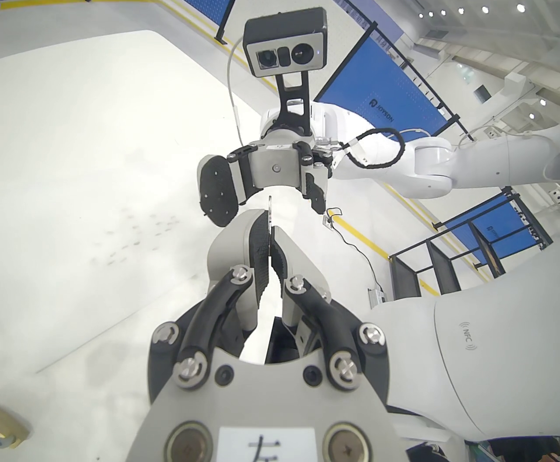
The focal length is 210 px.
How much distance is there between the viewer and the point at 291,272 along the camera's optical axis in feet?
0.320

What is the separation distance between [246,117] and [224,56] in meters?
2.488

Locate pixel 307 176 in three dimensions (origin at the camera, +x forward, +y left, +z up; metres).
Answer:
(0.189, -0.032, 0.050)

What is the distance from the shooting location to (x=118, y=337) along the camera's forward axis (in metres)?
0.219

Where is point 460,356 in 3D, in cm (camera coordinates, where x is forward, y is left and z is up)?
(26.7, -25.9, -17.2)

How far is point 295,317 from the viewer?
0.088 metres

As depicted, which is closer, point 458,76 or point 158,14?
point 158,14

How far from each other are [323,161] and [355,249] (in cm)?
196.9

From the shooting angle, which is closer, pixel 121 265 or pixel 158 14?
pixel 121 265

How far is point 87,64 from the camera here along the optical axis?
0.349 metres

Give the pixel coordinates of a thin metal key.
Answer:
(270, 209)

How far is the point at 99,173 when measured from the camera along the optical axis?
28.2 centimetres

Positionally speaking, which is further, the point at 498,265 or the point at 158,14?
the point at 158,14

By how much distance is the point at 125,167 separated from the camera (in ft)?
1.018

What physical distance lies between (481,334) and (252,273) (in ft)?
1.181

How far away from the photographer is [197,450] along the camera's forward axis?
47 millimetres

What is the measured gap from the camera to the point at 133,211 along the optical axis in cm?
28.8

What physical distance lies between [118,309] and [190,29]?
317.4cm
